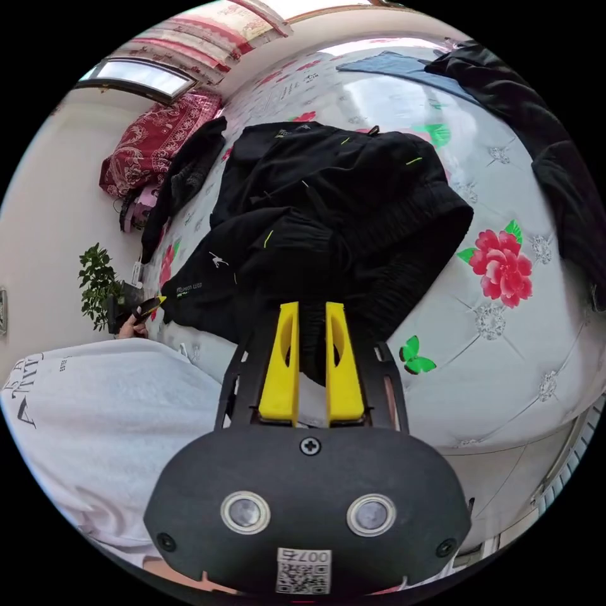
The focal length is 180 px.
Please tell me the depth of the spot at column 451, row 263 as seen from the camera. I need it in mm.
155
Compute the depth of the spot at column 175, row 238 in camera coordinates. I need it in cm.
65.1
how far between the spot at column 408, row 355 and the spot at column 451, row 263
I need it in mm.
114
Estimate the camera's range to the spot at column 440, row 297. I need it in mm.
161
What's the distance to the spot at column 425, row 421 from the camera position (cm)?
15.0
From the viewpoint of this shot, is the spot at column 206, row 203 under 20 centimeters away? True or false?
false
